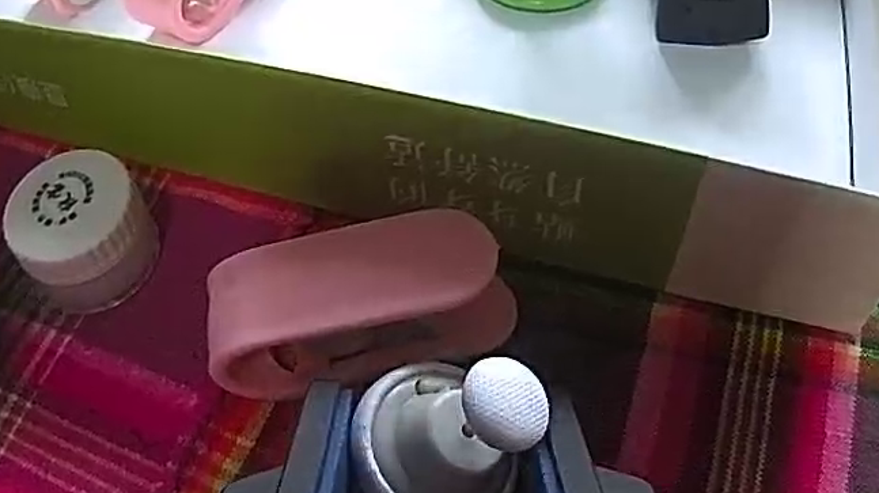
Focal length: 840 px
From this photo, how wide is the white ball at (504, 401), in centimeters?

1.1 cm

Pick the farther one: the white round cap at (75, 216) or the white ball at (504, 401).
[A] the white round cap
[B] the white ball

[A] the white round cap

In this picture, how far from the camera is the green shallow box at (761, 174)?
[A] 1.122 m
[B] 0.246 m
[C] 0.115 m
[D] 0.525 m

[C] 0.115 m

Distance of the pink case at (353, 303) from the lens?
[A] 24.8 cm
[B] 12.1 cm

[B] 12.1 cm

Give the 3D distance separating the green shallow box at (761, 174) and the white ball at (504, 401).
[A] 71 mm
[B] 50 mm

[B] 50 mm

